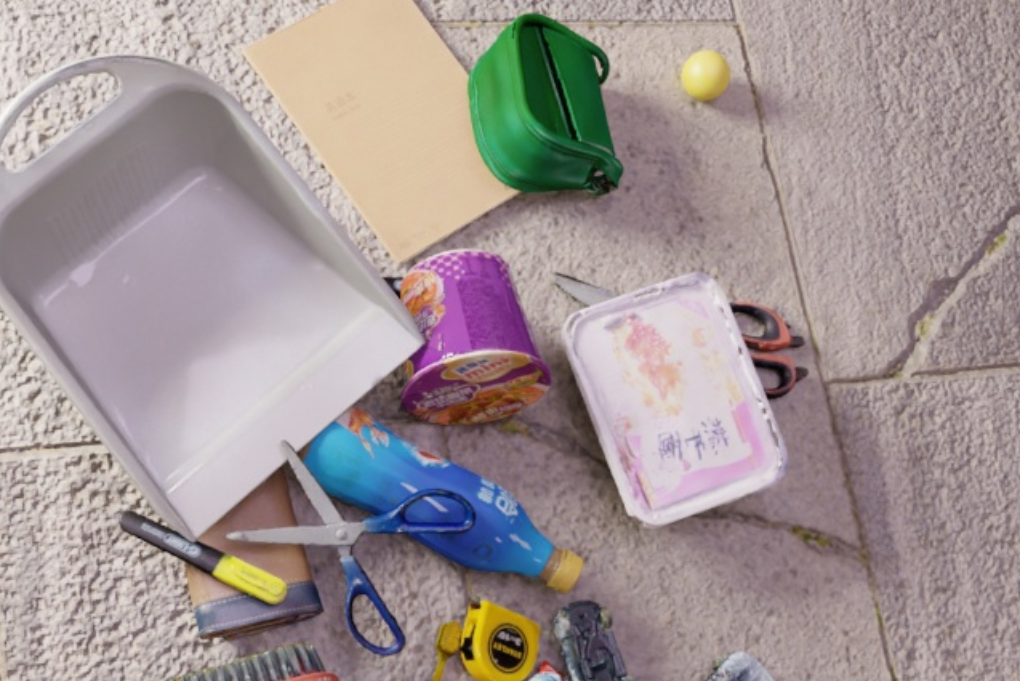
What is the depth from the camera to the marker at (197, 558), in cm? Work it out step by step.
Edges: (120, 514), (285, 598)
Physical size across the line of sight ≈ 12.5 cm
Size in pixels = √((285 − 120)² + (598 − 514)²) = 185 px
Focal length ≈ 1470 px
Depth = focal length × physical size ÷ size in pixels = 1470 × 12.5 ÷ 185 = 99.3 cm
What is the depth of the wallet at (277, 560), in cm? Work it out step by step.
Edges: (275, 471), (313, 617)
Physical size across the line of sight ≈ 10.6 cm
Size in pixels = √((313 − 275)² + (617 − 471)²) = 151 px
Depth = focal length × physical size ÷ size in pixels = 1470 × 10.6 ÷ 151 = 103.2 cm
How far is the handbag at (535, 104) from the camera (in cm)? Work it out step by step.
Edges: (542, 14), (542, 192)
Physical size across the line of sight ≈ 14.1 cm
Size in pixels = 192 − 14 = 178 px
Depth = focal length × physical size ÷ size in pixels = 1470 × 14.1 ÷ 178 = 116.4 cm
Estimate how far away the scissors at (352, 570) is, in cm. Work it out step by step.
Edges: (227, 535), (403, 636)
Physical size across the line of sight ≈ 14.0 cm
Size in pixels = √((403 − 227)² + (636 − 535)²) = 203 px
Depth = focal length × physical size ÷ size in pixels = 1470 × 14.0 ÷ 203 = 101.4 cm
